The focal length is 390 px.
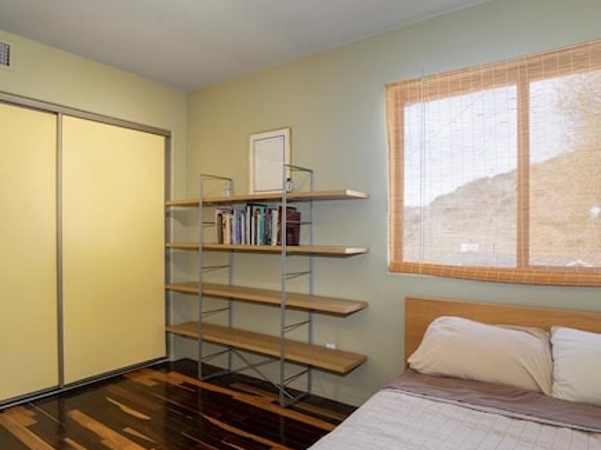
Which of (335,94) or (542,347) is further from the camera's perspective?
(335,94)

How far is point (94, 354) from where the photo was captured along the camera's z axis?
10.2 feet

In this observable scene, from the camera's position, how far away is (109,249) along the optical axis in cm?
320

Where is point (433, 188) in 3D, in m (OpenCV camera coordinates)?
(0.83, -0.23, 2.51)

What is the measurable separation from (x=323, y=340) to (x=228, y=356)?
0.99 m

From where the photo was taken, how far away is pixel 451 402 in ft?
5.56

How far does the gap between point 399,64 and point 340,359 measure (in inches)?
78.0

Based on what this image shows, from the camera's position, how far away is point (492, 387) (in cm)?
185

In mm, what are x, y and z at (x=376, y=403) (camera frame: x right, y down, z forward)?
(326, 776, 1713)

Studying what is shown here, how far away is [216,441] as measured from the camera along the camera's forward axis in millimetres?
2252

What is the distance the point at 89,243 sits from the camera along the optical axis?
3068mm

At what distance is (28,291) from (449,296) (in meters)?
2.85

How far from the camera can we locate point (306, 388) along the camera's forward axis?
2.95m

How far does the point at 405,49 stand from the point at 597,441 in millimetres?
2270

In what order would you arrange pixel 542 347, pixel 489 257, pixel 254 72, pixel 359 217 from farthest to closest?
pixel 254 72, pixel 359 217, pixel 489 257, pixel 542 347

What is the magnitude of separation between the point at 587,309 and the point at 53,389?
3.47 meters

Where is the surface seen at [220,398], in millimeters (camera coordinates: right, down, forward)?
(-590, 1267, 2848)

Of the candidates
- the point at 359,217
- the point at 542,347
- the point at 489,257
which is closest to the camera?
the point at 542,347

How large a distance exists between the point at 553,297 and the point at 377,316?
101cm

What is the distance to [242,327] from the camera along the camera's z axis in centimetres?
338

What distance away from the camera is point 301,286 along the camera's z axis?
3.01 metres

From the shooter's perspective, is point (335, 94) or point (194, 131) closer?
point (335, 94)

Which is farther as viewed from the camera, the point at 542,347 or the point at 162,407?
the point at 162,407
